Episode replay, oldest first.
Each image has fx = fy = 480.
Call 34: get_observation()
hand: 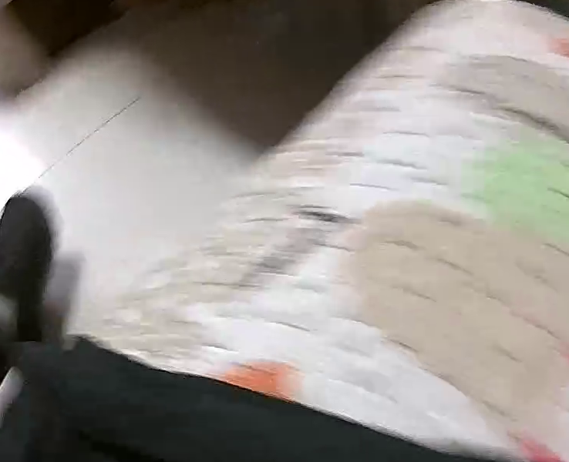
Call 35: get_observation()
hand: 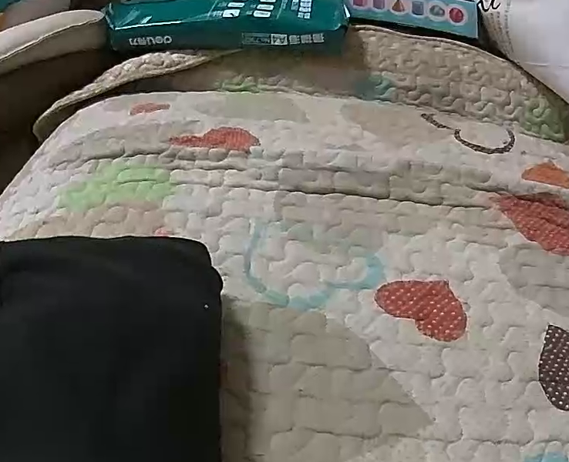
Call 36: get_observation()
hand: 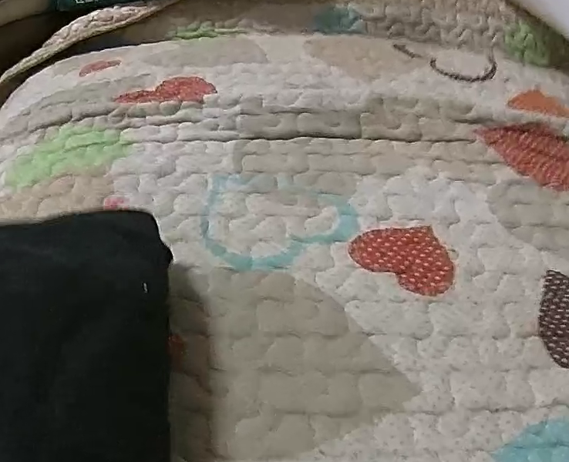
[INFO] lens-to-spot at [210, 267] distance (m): 0.27
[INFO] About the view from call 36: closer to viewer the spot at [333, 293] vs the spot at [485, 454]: spot at [485, 454]
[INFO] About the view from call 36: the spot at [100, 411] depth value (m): 0.14
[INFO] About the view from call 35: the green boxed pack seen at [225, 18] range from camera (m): 0.58
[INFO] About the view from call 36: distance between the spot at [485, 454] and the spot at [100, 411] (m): 0.17
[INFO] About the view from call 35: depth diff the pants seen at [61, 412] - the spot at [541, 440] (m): -0.08
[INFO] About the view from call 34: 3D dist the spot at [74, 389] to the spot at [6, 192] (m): 0.71
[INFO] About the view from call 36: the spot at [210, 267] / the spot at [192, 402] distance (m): 0.09
